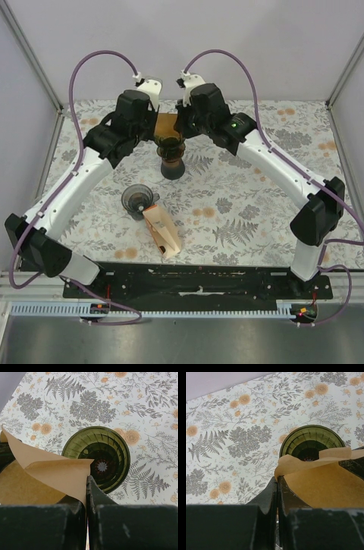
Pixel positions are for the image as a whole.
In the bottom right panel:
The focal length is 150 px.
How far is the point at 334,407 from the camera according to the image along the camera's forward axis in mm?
450

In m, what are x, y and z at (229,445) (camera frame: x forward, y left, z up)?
(0.486, 0.150, 0.052)

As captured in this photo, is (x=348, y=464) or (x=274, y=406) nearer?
(x=348, y=464)

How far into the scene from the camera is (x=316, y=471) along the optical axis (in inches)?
6.49

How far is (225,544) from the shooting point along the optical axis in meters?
0.03

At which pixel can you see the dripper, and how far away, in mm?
(312, 442), 266 mm

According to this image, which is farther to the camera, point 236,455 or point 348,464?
point 236,455

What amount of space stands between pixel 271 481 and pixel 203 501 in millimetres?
419

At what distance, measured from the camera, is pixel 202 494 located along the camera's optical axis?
47.2 cm

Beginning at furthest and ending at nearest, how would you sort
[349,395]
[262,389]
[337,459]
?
[262,389] > [349,395] > [337,459]

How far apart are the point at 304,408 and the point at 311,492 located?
1.225 ft

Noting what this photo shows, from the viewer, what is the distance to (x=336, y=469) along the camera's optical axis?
16.1 cm

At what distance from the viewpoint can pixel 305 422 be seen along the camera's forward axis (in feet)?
1.50

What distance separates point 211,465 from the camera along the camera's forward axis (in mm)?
484

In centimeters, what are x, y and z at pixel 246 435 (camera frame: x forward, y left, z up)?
(48.2, 9.5, 8.5)

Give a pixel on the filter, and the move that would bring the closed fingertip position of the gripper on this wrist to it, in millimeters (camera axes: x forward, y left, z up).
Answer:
(333,483), offset (9, -61, -5)

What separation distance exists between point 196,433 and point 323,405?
0.44 meters

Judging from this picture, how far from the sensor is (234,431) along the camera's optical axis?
19.33 inches

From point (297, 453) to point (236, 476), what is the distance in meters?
0.26
